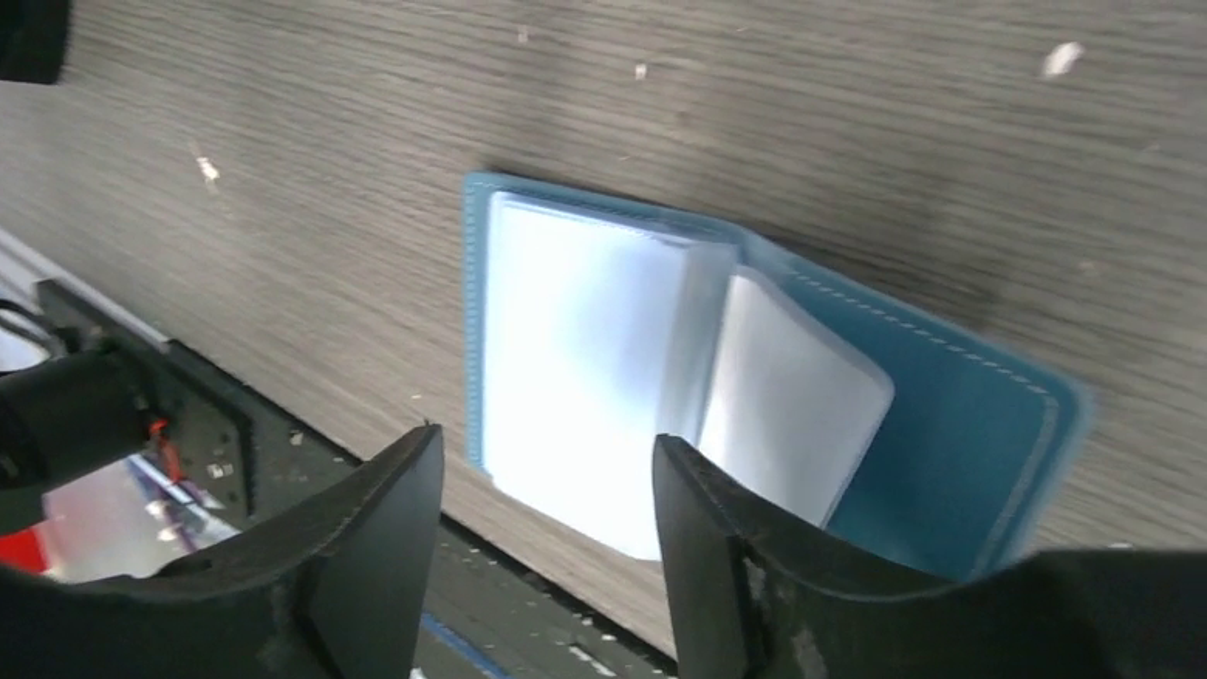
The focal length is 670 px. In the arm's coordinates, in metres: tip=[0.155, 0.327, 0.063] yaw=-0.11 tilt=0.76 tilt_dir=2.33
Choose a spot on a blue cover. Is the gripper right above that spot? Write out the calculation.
Blue cover: at (986, 424)
Spot straight below the gripper: (619, 395)
Error right in the image ≈ 0.079 m
Error up in the image ≈ 0.013 m (measured in the arm's xy plane; from this camera angle, the point appears below the landing spot)
Image right, in the arm's axes = (cos(yaw), sin(yaw)) = (cos(-0.11), sin(-0.11)) = (0.994, -0.110)
Image up, in the arm's axes = (-sin(yaw), cos(yaw)) = (0.110, 0.994)
Move = error right × image right + error up × image up = 0.079 × (0.994, -0.110) + 0.013 × (0.110, 0.994) = (0.080, 0.004) m
Target = tip + move = (0.155, 0.327) + (0.080, 0.004) = (0.235, 0.331) m
Distance to move = √(0.080² + 0.004²) = 0.080 m
Lined up (within 0.02 m)? 0.080 ≥ 0.02, so no
